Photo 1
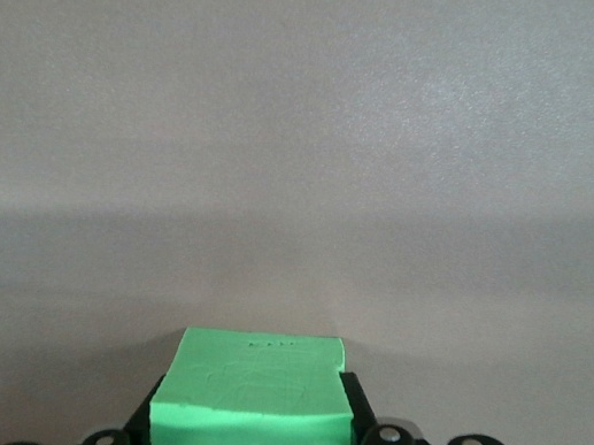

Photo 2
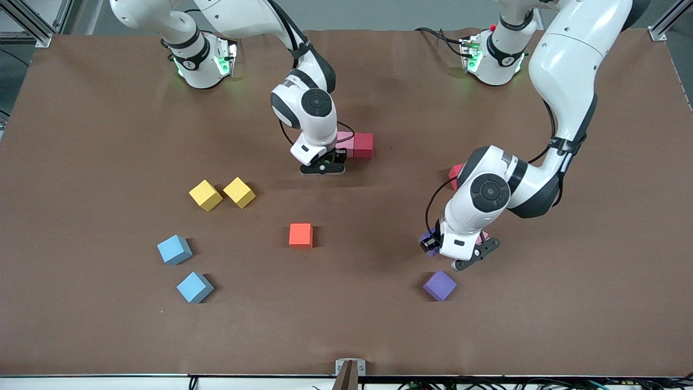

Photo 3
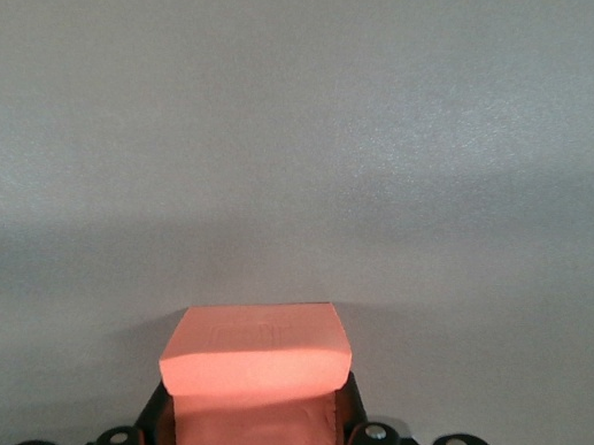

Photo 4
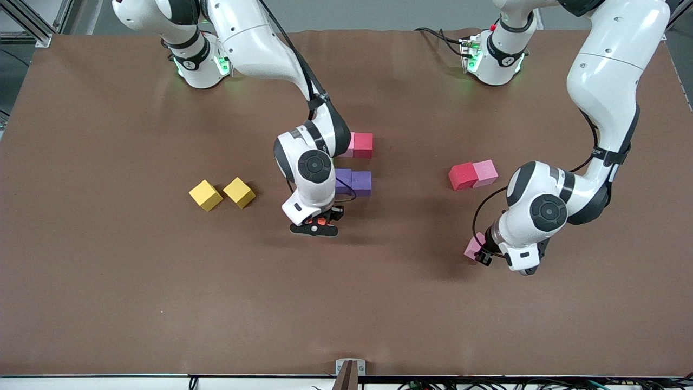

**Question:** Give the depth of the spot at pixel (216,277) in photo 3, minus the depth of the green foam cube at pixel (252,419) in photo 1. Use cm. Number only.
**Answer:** 7.6

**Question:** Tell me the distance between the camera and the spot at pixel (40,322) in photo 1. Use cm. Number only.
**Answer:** 17.2

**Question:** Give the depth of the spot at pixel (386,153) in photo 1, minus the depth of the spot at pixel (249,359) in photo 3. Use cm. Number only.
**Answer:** 3.6

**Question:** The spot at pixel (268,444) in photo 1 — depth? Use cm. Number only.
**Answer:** 11.8

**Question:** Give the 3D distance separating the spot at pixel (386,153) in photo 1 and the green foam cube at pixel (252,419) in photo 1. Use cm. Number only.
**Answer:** 10.6

